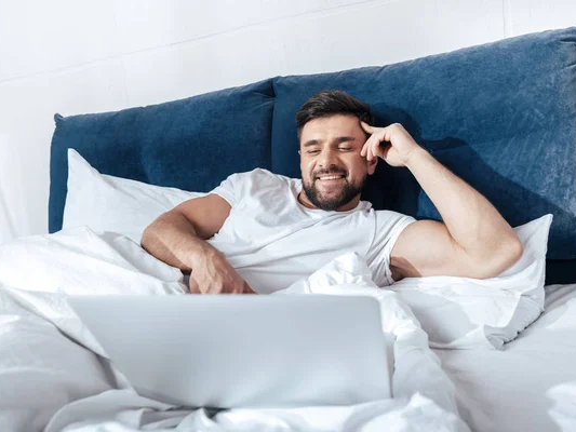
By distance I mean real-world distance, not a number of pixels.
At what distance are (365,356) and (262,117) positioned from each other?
4.15 feet

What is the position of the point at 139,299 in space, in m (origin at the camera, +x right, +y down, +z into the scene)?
(-0.18, 0.10, 0.74)

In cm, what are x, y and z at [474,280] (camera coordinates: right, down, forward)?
(44, 15, 142)

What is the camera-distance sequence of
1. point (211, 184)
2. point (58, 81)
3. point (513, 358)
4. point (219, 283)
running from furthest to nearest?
1. point (58, 81)
2. point (211, 184)
3. point (219, 283)
4. point (513, 358)

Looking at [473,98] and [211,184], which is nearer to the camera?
[473,98]

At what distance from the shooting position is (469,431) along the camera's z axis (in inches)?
29.8

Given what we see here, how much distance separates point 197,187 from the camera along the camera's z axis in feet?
6.36

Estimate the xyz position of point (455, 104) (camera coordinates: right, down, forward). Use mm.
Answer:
(446, -298, 1602)

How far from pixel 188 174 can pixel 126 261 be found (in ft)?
1.93

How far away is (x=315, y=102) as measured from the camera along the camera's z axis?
5.63 feet

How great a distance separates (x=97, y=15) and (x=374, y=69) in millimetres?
1310

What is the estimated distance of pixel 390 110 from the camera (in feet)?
5.60

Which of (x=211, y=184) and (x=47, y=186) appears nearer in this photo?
(x=211, y=184)

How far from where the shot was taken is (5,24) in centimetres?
265

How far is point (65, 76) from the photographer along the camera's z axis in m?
2.57

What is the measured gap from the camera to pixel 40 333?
1.09m

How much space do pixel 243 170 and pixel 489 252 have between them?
81 cm

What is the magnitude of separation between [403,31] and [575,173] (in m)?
0.79

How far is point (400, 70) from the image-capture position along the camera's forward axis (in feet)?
5.62

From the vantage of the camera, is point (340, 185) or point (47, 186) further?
point (47, 186)

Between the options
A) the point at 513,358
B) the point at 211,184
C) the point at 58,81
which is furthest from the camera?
the point at 58,81

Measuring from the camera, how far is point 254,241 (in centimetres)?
166

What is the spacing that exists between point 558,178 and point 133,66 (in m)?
1.69
